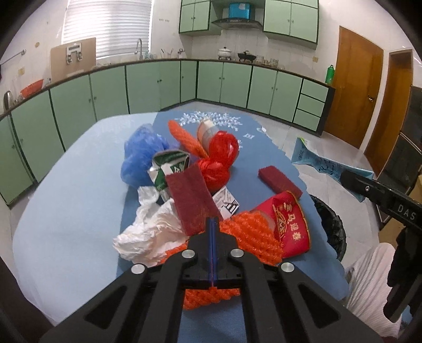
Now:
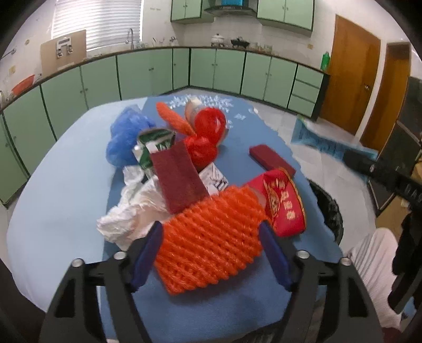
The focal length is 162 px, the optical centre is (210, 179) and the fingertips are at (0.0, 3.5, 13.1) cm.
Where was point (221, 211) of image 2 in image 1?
[235, 235]
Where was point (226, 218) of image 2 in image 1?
[239, 242]
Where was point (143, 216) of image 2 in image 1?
[159, 237]
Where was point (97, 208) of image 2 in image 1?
[111, 224]
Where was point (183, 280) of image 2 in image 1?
[199, 297]
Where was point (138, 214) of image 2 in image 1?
[156, 235]
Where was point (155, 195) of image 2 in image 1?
[171, 218]
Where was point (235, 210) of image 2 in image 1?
[247, 235]
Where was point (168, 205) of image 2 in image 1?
[184, 227]
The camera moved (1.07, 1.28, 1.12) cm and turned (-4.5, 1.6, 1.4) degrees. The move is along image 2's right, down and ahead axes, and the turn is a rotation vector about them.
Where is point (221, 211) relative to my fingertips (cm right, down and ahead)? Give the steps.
In image 1: (235, 235)
Lens distortion: too large to triangulate
Depth by eye ≈ 13.6 cm
Right of the camera = (x - centre x) * depth / focal length = (221 - 210) * 13.6 / 162 = 0.9 cm
Down from the camera = (y - centre y) * depth / focal length = (211 - 179) * 13.6 / 162 = 2.7 cm
Offset = (right, down, depth) - fingertips = (0.9, 2.7, 13.6) - (0.0, 3.5, 13.1) = (0.9, -0.8, 0.5) cm
Would the fingertips close on that exact spot? maybe
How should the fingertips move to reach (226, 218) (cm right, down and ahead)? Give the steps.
In image 1: (239, 242)
Lens distortion: small
Without the rotation = (239, 242) rotated by (4.5, -1.6, -1.4) degrees = (235, 227)
Disparity in x = 235 - 226 = 9 px, too small to triangulate
Depth by eye ≈ 13.4 cm
Right of the camera = (x - centre x) * depth / focal length = (226 - 210) * 13.4 / 162 = 1.3 cm
Down from the camera = (y - centre y) * depth / focal length = (218 - 179) * 13.4 / 162 = 3.2 cm
Offset = (right, down, depth) - fingertips = (1.3, 3.2, 13.4) - (0.0, 3.5, 13.1) = (1.3, -0.3, 0.3) cm
Would the fingertips close on that exact spot? yes
